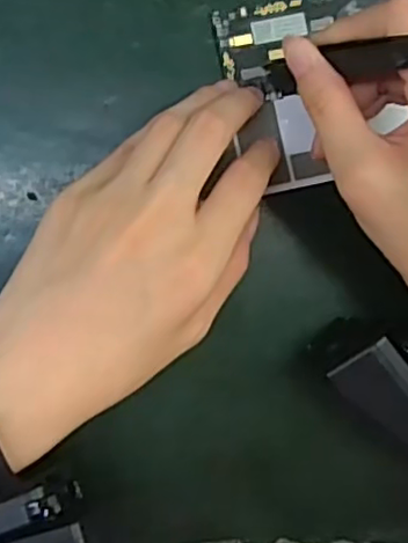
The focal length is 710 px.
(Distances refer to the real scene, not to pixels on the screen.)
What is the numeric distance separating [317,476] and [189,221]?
0.146 metres

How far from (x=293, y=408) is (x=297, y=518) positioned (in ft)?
0.174

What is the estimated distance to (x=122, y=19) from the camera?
308 mm

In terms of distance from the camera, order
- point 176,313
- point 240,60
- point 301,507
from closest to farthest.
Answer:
point 176,313
point 240,60
point 301,507

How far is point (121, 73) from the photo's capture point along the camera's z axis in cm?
31.0

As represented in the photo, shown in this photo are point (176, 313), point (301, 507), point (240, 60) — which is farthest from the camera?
point (301, 507)

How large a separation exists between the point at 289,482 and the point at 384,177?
0.159 meters

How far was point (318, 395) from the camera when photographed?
0.334 meters

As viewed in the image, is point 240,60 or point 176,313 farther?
point 240,60

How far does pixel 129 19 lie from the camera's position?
308mm

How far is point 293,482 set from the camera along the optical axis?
34.3 cm

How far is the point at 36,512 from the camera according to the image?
27.9 centimetres

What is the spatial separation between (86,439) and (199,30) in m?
0.185

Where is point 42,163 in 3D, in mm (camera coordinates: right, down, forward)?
(-72, -48, 310)

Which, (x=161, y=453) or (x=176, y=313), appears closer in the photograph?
(x=176, y=313)

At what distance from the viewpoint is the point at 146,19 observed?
1.011ft

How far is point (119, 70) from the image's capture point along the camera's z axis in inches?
12.20

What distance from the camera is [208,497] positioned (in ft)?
1.108

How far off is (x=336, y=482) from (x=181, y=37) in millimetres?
214

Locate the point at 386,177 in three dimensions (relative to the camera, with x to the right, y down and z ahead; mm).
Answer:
(65, -34, 254)

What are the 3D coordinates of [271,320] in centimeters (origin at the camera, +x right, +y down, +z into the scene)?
(3.0, 2.1, 33.0)

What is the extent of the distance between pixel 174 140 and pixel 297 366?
12.4 centimetres
